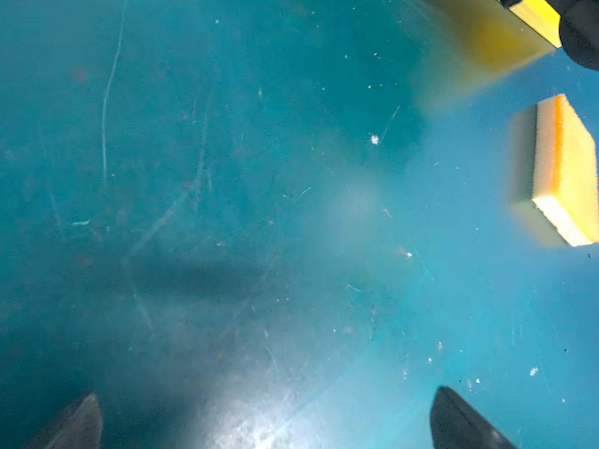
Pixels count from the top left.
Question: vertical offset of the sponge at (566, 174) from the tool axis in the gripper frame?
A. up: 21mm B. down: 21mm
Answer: B. down: 21mm

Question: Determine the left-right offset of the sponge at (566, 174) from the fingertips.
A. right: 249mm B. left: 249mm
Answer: A. right: 249mm

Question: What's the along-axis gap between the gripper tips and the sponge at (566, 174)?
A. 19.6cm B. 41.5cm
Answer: A. 19.6cm

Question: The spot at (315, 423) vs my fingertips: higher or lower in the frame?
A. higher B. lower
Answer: B. lower

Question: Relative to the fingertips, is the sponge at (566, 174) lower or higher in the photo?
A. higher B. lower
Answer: A. higher

